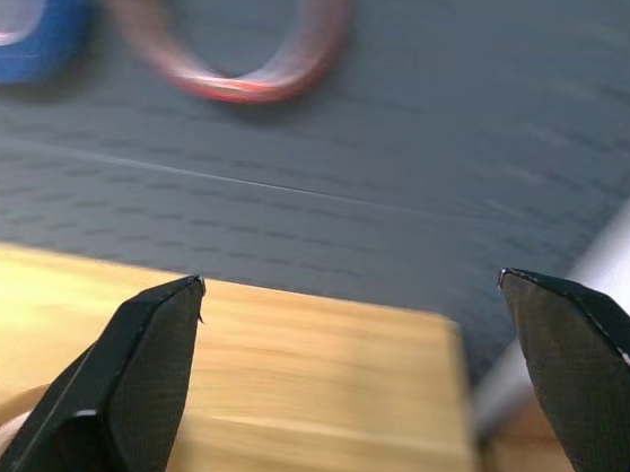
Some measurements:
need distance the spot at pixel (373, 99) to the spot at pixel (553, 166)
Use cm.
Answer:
Approximately 10.8 cm.
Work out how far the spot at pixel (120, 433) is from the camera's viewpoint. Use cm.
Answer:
Approximately 6.2 cm.
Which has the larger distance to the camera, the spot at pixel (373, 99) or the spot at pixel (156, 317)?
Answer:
The spot at pixel (373, 99).
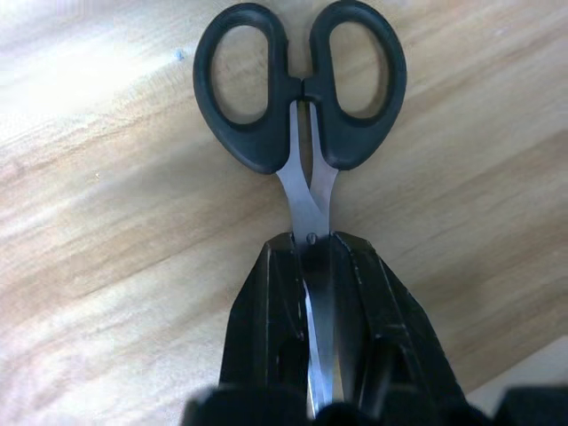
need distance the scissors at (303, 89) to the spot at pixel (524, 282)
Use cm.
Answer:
Approximately 9.5 cm.
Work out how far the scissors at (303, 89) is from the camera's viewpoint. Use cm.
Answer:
Approximately 10.3 cm.
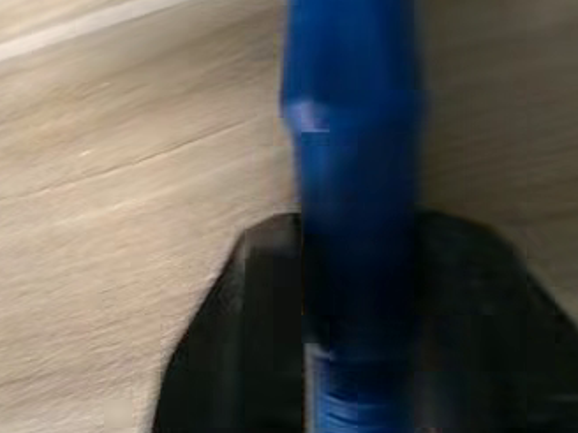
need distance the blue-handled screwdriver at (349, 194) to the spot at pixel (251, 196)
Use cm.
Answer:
Approximately 3.0 cm.
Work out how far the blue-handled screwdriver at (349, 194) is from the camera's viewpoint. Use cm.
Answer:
Approximately 9.1 cm.
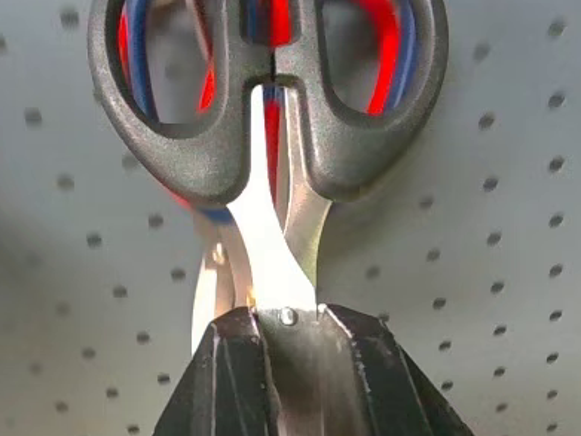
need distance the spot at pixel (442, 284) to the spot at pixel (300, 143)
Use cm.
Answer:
Approximately 15.5 cm.
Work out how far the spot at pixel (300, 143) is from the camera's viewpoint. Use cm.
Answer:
Approximately 9.9 cm.
